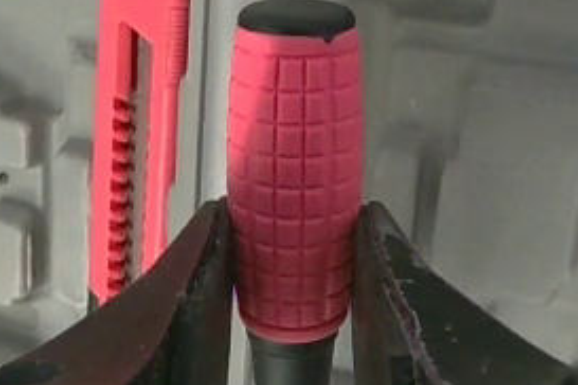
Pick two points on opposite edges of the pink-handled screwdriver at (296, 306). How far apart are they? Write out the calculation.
Real size ≈ 1.8 cm
Opposite edges: (240, 306), (348, 306)
Apparent size = 348 - 240 = 108 px
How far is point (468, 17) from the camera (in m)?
0.168
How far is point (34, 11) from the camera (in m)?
0.213
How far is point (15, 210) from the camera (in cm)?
21.4
